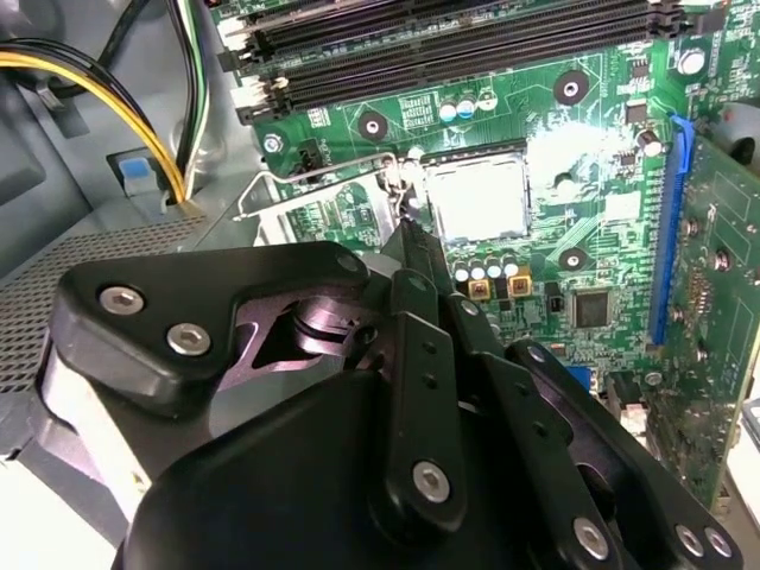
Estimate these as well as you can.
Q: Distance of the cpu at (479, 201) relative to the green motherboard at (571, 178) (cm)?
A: Best guess: 3.7 cm.
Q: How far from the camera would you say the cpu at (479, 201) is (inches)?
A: Roughly 7.6 in.
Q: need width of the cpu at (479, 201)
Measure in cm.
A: 3.8 cm, roughly.
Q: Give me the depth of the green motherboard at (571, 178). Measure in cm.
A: Depth: 18.7 cm.
